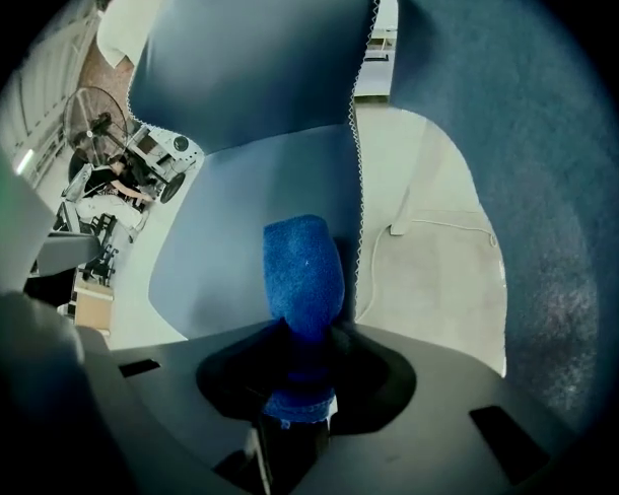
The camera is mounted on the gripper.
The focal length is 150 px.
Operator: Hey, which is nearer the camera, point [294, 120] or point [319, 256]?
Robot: point [319, 256]
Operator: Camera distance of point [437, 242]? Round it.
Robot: approx. 49 centimetres
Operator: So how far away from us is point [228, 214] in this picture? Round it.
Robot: approx. 22 centimetres
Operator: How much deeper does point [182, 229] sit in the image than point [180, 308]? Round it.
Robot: approx. 6 centimetres
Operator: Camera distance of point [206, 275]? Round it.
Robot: approx. 19 centimetres
